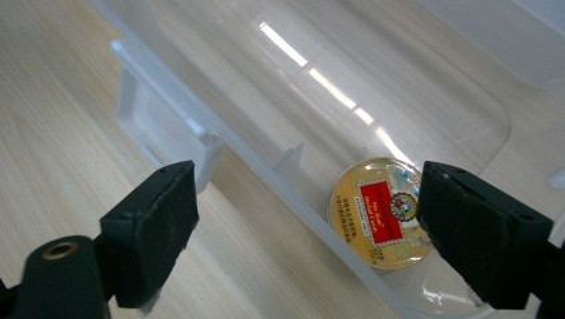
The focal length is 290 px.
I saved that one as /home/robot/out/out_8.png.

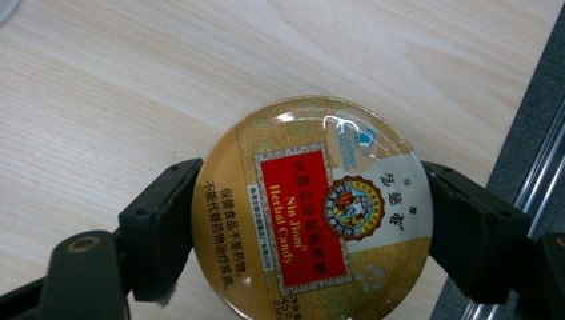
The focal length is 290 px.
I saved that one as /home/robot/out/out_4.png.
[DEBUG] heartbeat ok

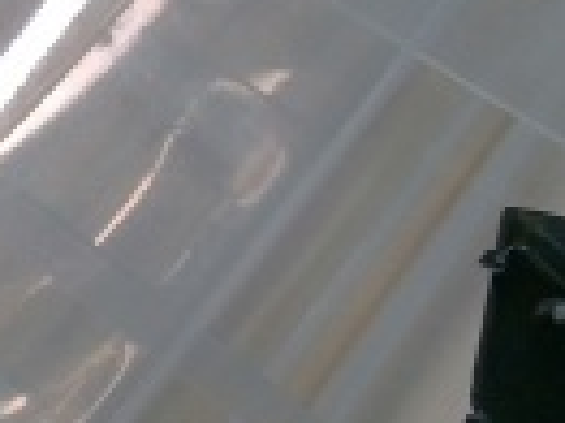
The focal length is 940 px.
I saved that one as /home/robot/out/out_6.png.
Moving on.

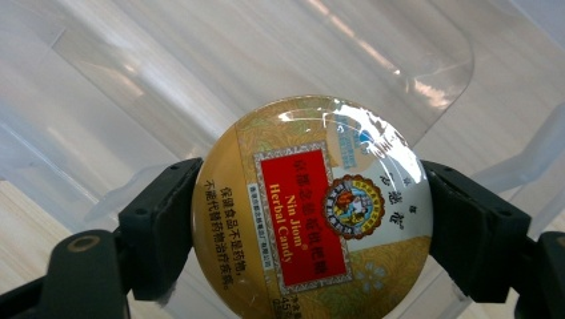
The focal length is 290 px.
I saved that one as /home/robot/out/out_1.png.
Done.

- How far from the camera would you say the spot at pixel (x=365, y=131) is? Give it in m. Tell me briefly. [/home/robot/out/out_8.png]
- Estimated at 0.220 m.
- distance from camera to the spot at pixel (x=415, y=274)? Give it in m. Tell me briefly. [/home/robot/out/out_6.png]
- 0.304 m from the camera.
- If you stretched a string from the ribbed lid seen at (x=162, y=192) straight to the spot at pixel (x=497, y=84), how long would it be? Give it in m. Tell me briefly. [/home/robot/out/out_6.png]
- That's roughly 0.120 m.
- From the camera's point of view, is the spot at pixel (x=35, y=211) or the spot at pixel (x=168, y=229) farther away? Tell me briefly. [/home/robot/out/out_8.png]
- The spot at pixel (x=35, y=211) lies farther out.
